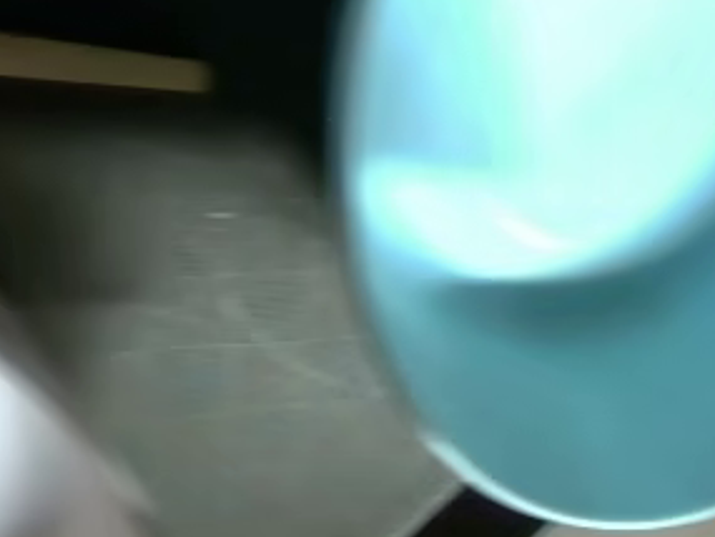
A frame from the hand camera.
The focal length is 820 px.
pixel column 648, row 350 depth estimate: 14.4 cm.
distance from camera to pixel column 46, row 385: 13.1 cm.
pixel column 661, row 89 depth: 14.0 cm.
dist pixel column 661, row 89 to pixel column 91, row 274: 9.8 cm.
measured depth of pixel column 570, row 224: 14.4 cm.
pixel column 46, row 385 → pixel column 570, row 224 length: 8.9 cm.
